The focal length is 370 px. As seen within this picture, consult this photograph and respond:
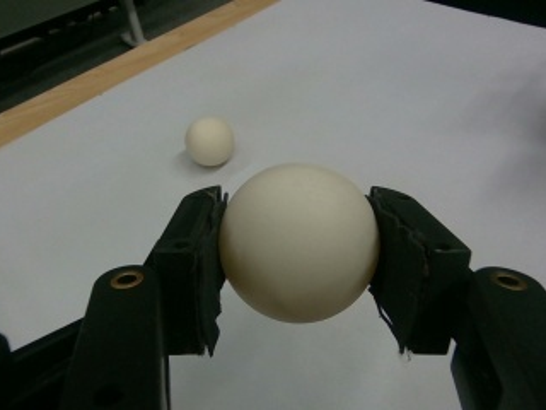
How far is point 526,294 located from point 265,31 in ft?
1.53

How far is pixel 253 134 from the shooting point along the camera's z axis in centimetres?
33.5

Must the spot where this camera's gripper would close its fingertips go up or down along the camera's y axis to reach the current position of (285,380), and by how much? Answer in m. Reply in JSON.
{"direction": "down", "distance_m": 0.088}

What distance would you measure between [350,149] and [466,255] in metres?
0.26

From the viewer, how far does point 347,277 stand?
0.267ft

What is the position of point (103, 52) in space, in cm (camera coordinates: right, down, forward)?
(-81.5, -73.3, 173.3)

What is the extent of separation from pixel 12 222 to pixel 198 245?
0.890ft

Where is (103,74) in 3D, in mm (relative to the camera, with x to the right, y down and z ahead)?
(-214, -164, 455)

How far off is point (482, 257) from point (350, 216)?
20.5cm

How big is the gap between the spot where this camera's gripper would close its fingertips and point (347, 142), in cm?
22.6

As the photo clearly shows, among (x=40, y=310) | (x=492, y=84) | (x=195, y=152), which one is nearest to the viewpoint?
(x=40, y=310)

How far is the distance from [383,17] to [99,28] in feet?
6.24

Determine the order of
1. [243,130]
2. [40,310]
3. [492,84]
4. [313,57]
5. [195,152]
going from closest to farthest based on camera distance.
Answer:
[40,310] → [195,152] → [243,130] → [492,84] → [313,57]

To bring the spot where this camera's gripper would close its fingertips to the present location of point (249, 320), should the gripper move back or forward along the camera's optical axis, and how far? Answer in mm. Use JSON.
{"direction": "forward", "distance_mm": 108}

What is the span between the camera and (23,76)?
1623 millimetres

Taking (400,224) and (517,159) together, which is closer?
(400,224)

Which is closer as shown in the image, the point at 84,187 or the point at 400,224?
the point at 400,224

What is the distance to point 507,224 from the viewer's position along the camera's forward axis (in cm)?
26.2

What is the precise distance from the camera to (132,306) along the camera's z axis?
0.06m

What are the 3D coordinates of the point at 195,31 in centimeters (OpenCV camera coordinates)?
(-11.1, -24.7, 52.0)

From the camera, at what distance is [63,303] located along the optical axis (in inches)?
9.07

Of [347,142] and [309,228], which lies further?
[347,142]

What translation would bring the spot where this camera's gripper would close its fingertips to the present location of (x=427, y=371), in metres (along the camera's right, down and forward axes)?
(0.076, 0.083, 0.088)

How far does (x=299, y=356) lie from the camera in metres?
0.21

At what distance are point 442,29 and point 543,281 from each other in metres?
0.34

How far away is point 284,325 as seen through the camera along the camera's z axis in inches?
8.61

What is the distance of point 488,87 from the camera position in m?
0.37
